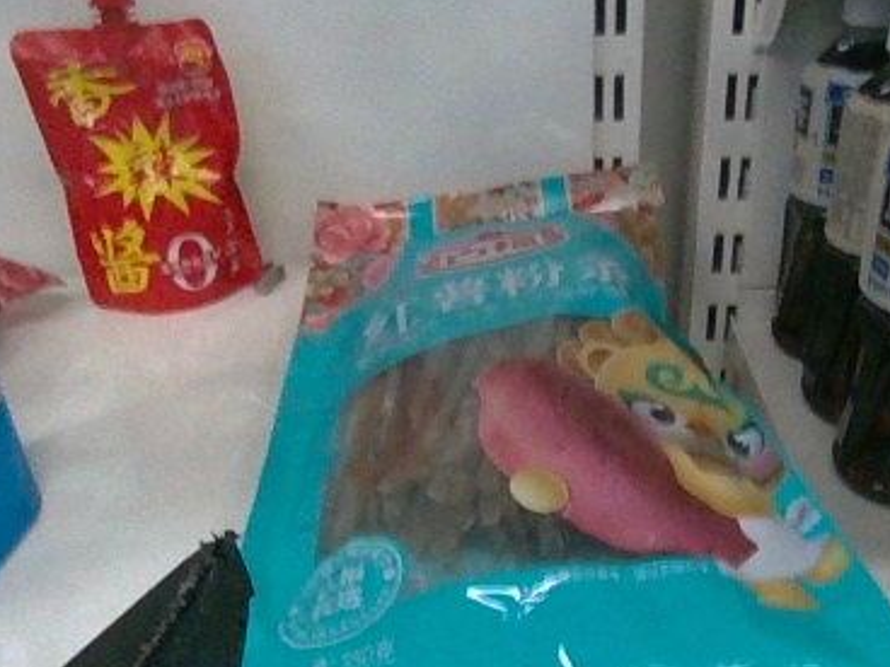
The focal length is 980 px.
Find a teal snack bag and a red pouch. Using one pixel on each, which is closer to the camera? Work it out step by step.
Teal snack bag: pixel (569, 486), depth ~ 31.7 cm
Red pouch: pixel (148, 148), depth ~ 49.7 cm
Comparison: 31.7 < 49.7
Closer: teal snack bag
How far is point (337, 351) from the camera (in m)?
0.453
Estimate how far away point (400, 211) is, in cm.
56.1
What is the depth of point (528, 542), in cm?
29.8
